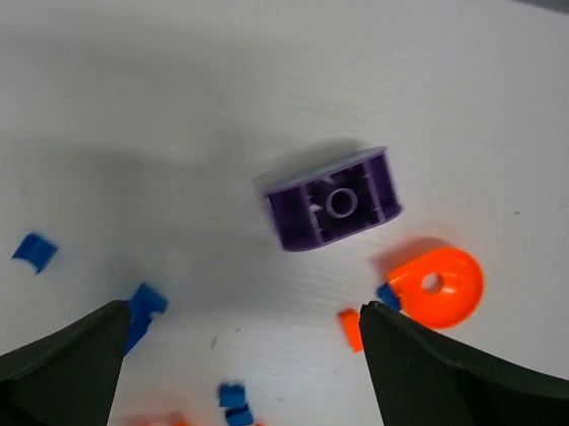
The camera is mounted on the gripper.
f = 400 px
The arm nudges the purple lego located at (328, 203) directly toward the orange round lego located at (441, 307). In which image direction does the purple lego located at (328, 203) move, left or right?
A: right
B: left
A
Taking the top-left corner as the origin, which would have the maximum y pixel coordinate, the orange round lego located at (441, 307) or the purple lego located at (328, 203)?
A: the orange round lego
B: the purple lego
A
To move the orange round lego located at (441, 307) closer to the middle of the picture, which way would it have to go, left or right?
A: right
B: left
B
